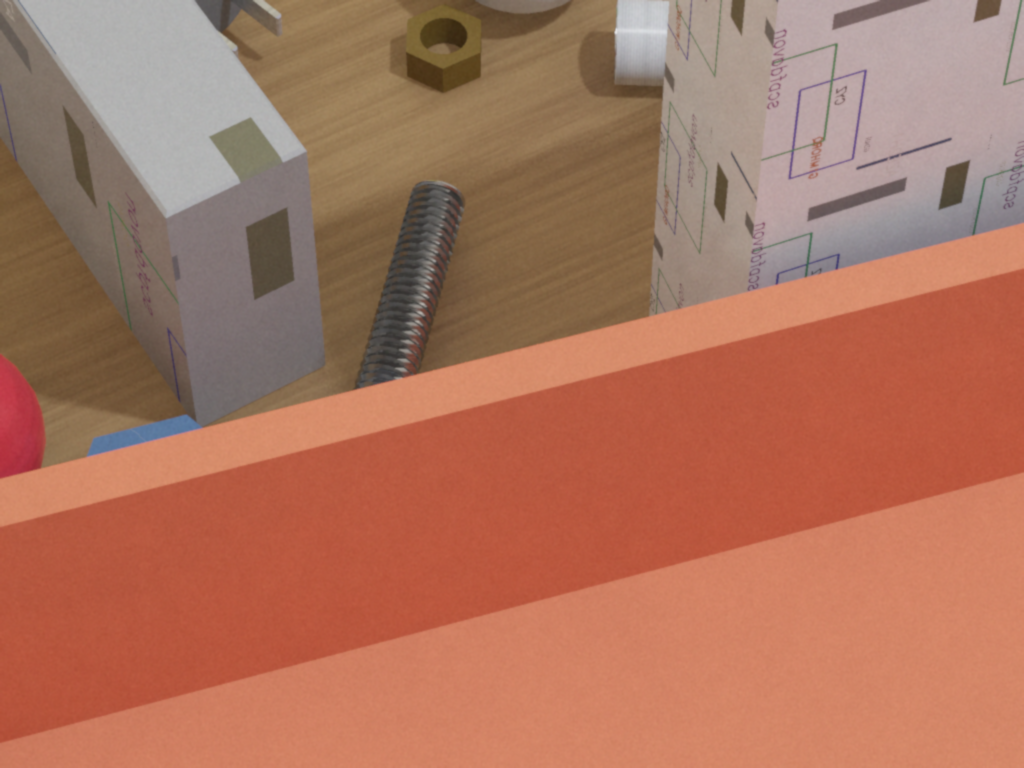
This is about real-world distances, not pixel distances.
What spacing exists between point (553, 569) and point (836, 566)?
2.22 inches

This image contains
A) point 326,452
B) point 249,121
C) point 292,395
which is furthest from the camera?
point 292,395

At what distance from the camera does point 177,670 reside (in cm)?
57.1

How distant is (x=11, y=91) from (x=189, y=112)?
7.0 cm

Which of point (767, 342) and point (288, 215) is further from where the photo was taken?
point (288, 215)

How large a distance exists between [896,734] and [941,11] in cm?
14.3

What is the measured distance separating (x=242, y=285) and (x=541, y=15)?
125 mm

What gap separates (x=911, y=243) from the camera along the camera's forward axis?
562mm

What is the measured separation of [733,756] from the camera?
572mm

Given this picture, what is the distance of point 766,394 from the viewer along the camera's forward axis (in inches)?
21.84

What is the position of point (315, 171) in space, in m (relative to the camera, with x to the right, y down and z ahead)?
(-0.042, -0.045, 0.654)

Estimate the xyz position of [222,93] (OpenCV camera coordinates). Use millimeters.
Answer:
(-54, -54, 574)

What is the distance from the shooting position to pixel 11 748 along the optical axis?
0.57 m

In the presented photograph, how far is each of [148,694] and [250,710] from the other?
0.02m

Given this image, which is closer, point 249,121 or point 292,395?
point 249,121

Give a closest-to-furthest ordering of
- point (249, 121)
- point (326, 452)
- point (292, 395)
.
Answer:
1. point (326, 452)
2. point (249, 121)
3. point (292, 395)

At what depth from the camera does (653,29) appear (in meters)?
0.65

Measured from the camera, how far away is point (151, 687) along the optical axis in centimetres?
57.4

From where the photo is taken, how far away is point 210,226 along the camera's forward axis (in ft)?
1.86

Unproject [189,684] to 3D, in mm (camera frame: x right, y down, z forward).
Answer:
(-61, 56, 577)

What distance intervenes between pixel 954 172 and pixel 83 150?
0.551ft

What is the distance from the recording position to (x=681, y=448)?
0.56m

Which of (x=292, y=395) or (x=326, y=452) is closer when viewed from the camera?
(x=326, y=452)
